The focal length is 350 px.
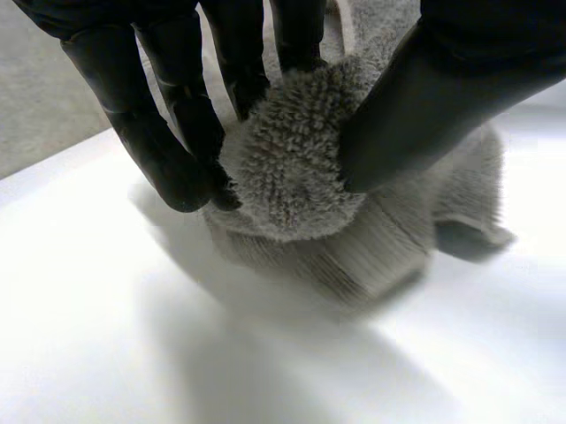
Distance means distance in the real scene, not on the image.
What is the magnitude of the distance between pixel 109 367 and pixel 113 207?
0.202 meters

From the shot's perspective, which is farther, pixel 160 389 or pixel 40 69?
pixel 40 69

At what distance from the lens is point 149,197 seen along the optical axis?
0.352 metres

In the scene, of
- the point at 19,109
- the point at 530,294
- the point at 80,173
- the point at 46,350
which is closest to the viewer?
the point at 530,294

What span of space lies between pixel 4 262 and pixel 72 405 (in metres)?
0.215

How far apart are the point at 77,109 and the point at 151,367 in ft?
1.947

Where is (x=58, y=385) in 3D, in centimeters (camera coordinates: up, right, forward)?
(-9.6, -12.6, 19.3)

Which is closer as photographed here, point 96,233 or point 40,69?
point 96,233

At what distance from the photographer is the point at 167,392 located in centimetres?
17.6

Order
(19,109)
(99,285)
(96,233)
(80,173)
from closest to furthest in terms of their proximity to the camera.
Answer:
(99,285) < (96,233) < (80,173) < (19,109)

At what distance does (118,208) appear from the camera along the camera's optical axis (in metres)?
0.351

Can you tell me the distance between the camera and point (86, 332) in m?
0.221

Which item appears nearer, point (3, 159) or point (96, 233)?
point (96, 233)

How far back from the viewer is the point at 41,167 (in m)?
0.573

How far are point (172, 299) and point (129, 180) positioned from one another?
0.226m

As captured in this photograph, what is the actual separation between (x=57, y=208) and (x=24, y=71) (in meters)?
0.322

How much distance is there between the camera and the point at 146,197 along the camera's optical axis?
1.159 ft

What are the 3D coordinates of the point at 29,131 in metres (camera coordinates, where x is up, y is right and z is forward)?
(0.143, -0.434, 0.587)

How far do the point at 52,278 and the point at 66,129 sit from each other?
44.7 cm

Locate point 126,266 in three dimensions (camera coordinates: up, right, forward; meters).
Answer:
(-0.040, -0.122, 0.267)

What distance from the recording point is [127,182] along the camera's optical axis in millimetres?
401

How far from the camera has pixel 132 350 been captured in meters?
0.201

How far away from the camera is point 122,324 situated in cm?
21.9
